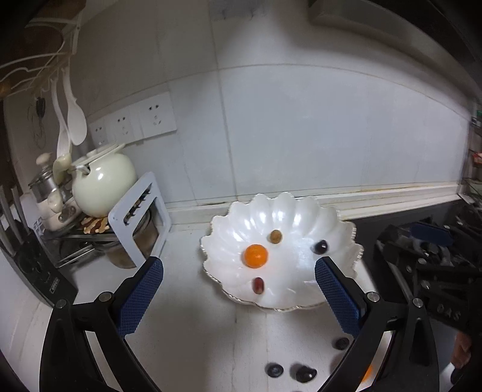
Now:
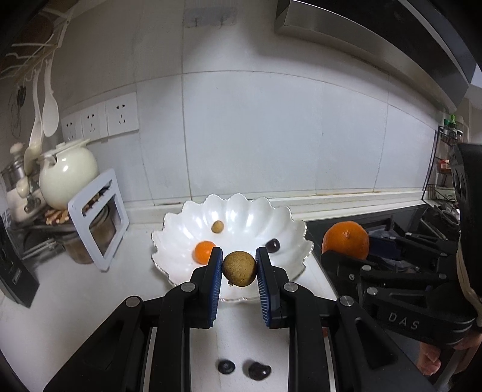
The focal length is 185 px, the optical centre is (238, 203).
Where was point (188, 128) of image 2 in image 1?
[231, 126]
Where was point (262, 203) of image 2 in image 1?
[310, 203]
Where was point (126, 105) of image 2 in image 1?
[159, 106]
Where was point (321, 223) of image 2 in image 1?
[365, 221]
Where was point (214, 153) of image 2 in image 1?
[259, 152]
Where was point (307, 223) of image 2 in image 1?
[355, 224]
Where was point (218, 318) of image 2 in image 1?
[269, 324]
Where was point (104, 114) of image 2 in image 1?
[136, 116]
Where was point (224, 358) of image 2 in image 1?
[274, 363]
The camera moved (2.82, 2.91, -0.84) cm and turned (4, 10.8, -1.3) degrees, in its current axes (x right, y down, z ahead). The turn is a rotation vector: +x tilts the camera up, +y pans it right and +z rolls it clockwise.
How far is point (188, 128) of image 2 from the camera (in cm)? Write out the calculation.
Match in image 1: (231, 126)
Lens distortion: too large to triangulate
Estimated depth ≈ 37.4 cm
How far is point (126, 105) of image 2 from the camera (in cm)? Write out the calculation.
Match in image 1: (159, 106)
Lens distortion: too large to triangulate
Estimated depth ≈ 31.7 cm
